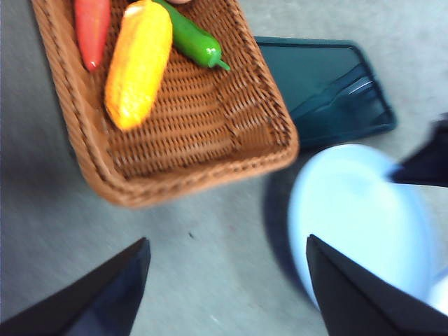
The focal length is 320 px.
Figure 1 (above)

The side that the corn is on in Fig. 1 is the left.
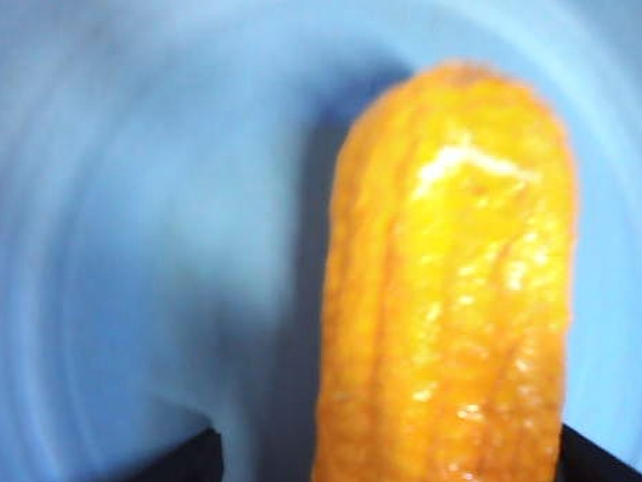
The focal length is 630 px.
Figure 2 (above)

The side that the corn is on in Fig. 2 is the right.
